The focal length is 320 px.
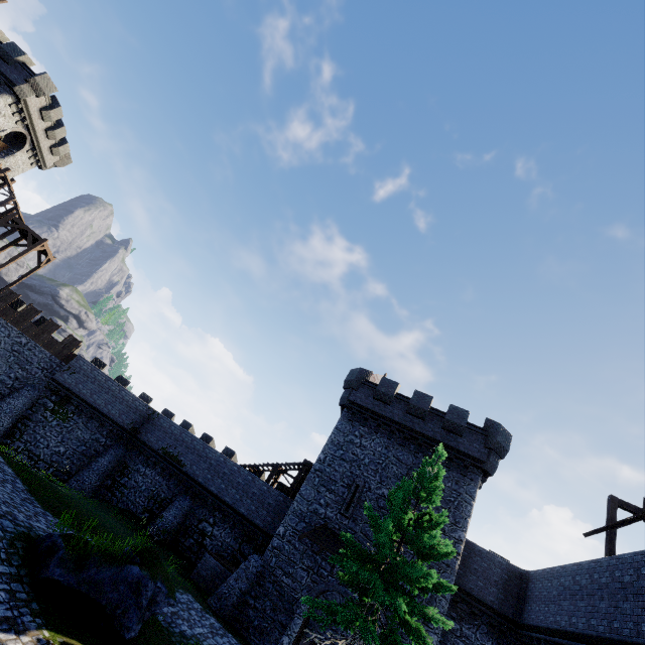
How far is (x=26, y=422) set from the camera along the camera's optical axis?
25.9 m

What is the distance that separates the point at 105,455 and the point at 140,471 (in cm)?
332

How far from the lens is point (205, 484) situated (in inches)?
993

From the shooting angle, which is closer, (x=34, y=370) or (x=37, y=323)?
(x=34, y=370)

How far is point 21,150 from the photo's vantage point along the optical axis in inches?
1281

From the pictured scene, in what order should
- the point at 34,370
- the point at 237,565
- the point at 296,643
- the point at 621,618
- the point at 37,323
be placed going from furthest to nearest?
the point at 37,323 → the point at 34,370 → the point at 237,565 → the point at 296,643 → the point at 621,618

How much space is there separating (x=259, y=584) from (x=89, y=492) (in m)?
16.8

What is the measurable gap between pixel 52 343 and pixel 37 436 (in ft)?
25.2

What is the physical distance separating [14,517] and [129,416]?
63.2 ft

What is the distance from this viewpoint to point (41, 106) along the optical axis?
98.8 feet

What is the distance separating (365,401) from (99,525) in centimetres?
1720

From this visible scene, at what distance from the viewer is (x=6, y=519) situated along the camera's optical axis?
34.8 feet

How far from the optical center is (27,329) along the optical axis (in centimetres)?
2727

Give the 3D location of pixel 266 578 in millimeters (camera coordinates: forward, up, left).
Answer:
(18281, -14539, 3171)

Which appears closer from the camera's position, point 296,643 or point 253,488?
point 296,643

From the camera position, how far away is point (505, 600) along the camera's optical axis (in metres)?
18.2

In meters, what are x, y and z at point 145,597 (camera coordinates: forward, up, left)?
(10.05, -8.56, 5.51)

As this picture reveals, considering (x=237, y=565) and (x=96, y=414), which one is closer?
(x=237, y=565)

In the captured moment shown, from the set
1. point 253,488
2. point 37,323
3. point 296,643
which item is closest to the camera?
point 296,643

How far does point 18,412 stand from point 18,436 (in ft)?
6.51

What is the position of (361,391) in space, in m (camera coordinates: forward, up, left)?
(24.62, -5.27, -2.96)

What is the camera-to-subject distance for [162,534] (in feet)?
74.5

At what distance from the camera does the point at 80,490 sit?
25.2 m
